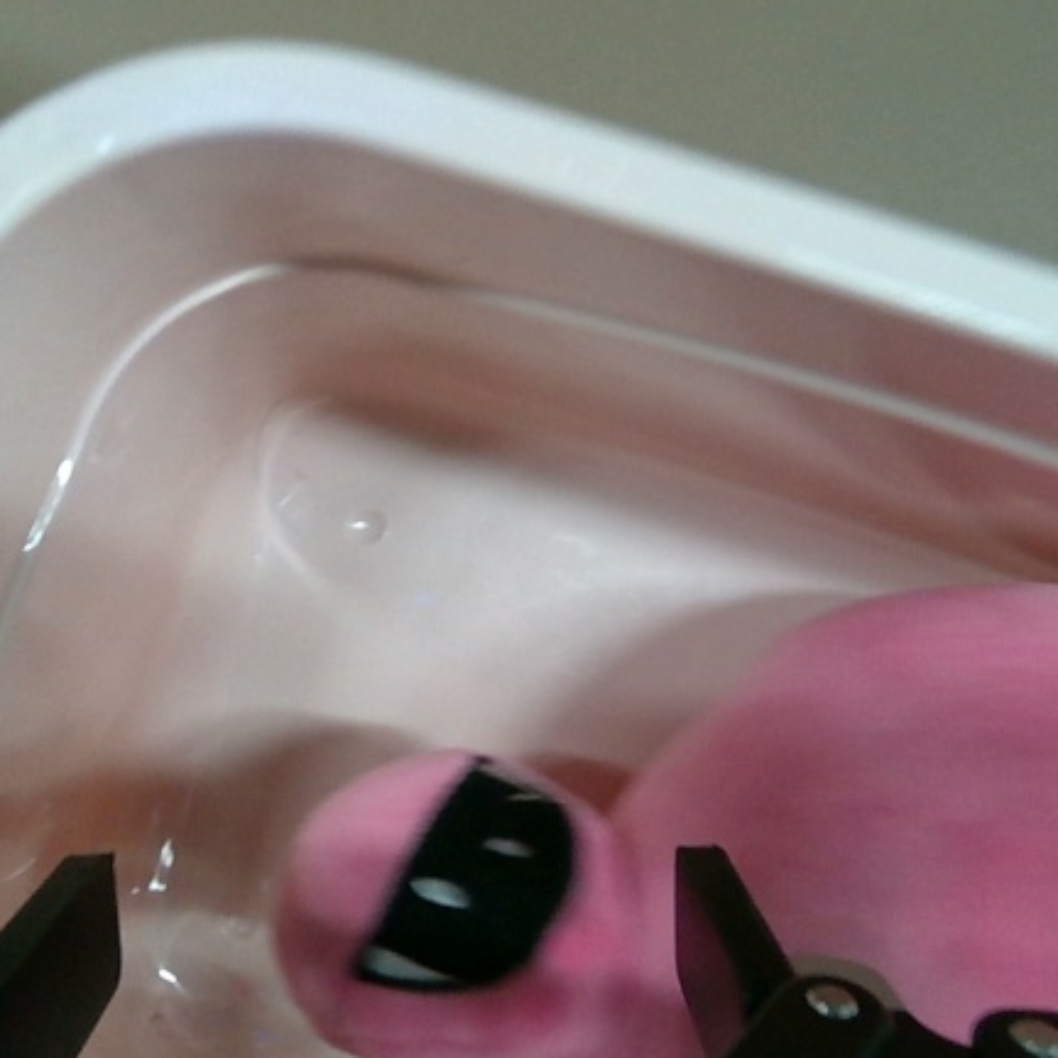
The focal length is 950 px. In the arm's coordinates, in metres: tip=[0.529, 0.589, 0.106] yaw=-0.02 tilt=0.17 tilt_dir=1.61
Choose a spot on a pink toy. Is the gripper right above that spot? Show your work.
Pink toy: at (971, 789)
Going straight down, the gripper lands at: (408, 825)
Error right in the image ≈ 0.114 m
Error up in the image ≈ 0.005 m
Image right, in the arm's axes = (cos(yaw), sin(yaw)) = (cos(-0.02), sin(-0.02)) = (1.000, -0.020)
Image up, in the arm's axes = (-sin(yaw), cos(yaw)) = (0.020, 1.000)
Move = error right · image right + error up · image up = 0.114 · (1.000, -0.020) + 0.005 · (0.020, 1.000) = (0.114, 0.003) m
Goal = tip + move = (0.529, 0.589) + (0.114, 0.003) = (0.643, 0.592) m
Distance to move = √(0.114² + 0.003²) = 0.114 m
Lined up (within 0.02 m)? 0.114 ≥ 0.02, so no
